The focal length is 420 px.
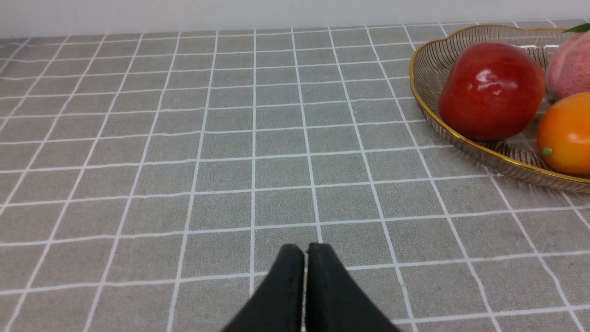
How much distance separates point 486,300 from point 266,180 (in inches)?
6.91

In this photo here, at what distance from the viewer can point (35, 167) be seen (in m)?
0.337

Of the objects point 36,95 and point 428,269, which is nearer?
point 428,269

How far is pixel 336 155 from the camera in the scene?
0.358 meters

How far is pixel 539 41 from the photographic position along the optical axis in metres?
0.442

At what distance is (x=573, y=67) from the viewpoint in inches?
14.30

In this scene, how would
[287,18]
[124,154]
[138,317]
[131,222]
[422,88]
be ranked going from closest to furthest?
[138,317]
[131,222]
[124,154]
[422,88]
[287,18]

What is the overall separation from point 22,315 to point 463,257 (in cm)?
27.6

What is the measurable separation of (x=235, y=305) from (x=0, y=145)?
262 millimetres

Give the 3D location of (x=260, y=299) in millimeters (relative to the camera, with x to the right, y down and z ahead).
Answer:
(-7, 26, 85)

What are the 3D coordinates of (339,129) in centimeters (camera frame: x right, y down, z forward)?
(3.9, -3.8, 38.6)

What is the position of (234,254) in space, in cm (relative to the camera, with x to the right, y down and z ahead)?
(-4.2, 5.6, 27.7)

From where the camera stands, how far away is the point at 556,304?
0.841 feet

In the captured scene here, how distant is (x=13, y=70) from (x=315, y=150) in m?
0.346

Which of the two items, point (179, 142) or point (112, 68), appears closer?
point (179, 142)

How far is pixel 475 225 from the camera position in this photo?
0.302 m

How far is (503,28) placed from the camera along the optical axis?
0.454 meters

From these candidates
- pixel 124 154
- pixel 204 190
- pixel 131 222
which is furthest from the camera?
pixel 124 154

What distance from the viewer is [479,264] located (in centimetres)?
27.7

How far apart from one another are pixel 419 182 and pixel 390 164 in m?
0.030

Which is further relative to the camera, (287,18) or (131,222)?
(287,18)

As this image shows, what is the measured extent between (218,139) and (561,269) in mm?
279

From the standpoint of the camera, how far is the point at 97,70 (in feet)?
1.492
